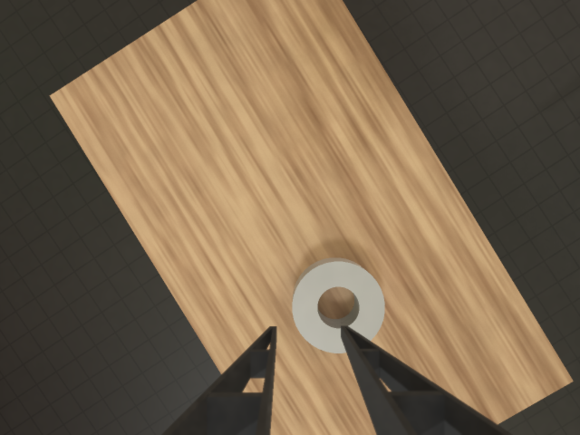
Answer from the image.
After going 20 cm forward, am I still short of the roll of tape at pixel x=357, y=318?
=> No.
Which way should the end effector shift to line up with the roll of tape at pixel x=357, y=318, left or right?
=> right
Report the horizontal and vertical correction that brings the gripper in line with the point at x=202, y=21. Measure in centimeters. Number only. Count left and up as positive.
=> [7.9, 21.2]
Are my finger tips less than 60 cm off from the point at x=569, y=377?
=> Yes.
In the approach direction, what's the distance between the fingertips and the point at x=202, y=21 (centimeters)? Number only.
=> 10.8
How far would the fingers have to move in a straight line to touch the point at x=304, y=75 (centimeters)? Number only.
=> 19.8
